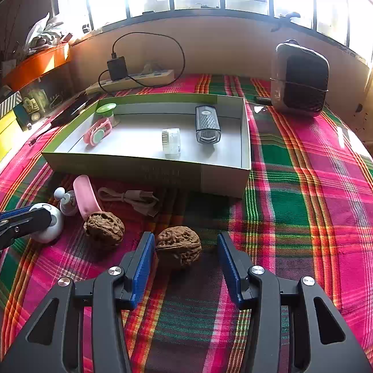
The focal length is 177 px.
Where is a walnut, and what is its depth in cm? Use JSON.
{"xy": [178, 249], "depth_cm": 10.3}
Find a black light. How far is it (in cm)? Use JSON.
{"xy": [207, 123], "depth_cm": 18.5}
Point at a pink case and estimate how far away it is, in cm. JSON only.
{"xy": [86, 195], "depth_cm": 13.4}
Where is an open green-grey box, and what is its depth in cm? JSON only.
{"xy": [127, 167], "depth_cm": 15.1}
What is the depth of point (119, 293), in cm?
6.6
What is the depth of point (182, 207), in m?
0.147
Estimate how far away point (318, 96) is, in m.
0.206
